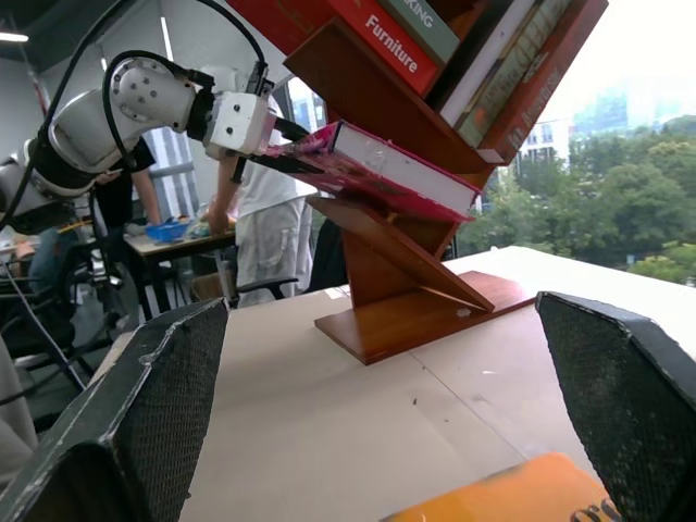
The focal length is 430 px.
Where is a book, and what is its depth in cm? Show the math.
Location: (501, 144)
Edge pixels: (529, 70), (556, 87)
Size in the image = √((556 − 529)² + (87 − 70)²) = 32 px
Actual size ≈ 3.6 cm
Distance from the camera = focal length × actual size ÷ size in the image = 430 × 3.6 ÷ 32 = 48.4 cm
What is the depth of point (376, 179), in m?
0.374
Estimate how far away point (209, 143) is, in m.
0.405
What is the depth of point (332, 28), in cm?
38.7
